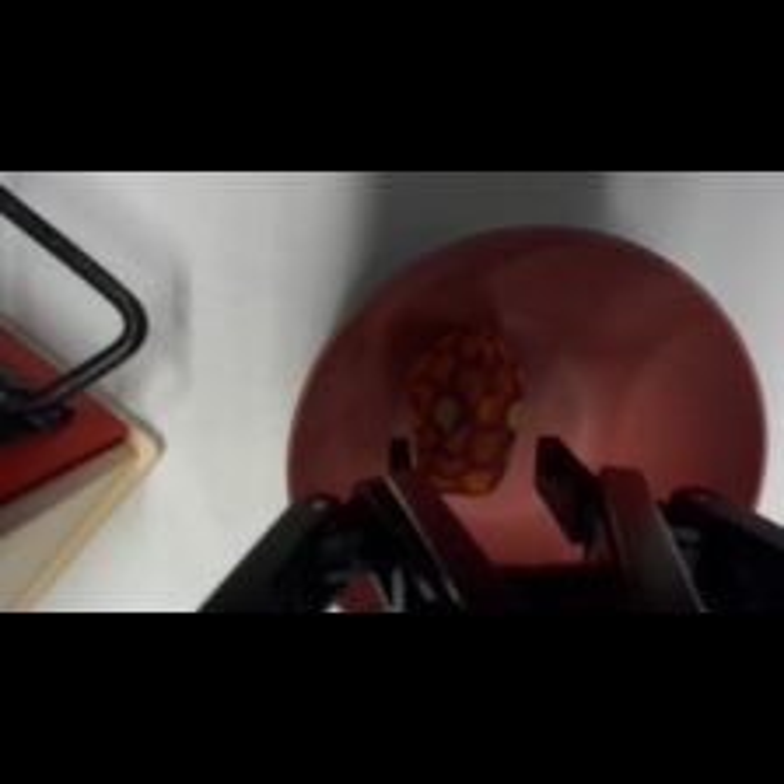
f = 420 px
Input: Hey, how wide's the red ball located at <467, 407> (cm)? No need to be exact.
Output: Roughly 4cm
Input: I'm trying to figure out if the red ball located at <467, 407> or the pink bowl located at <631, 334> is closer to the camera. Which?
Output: The red ball
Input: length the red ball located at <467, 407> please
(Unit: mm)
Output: Roughly 62mm
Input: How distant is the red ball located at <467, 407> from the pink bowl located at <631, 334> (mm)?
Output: Roughly 85mm
